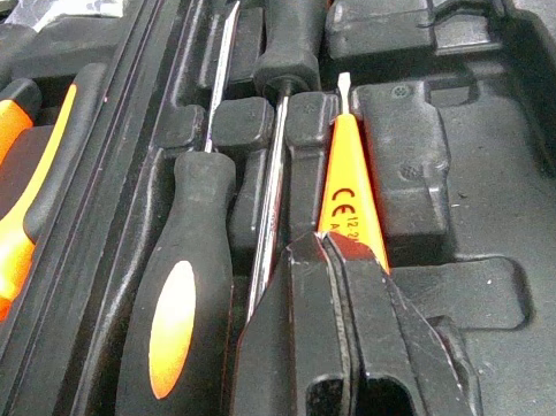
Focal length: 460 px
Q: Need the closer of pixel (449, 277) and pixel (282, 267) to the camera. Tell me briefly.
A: Pixel (282, 267), by the look of it.
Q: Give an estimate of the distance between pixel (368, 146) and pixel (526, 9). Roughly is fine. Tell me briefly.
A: It's about 7 cm.
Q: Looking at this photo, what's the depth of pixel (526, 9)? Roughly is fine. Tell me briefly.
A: That's 13 cm.
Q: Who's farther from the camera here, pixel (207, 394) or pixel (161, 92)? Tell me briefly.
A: Pixel (161, 92) sits farther back.
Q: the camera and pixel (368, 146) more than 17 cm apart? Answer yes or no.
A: No.
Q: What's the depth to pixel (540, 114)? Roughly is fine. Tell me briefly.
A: Around 13 cm.
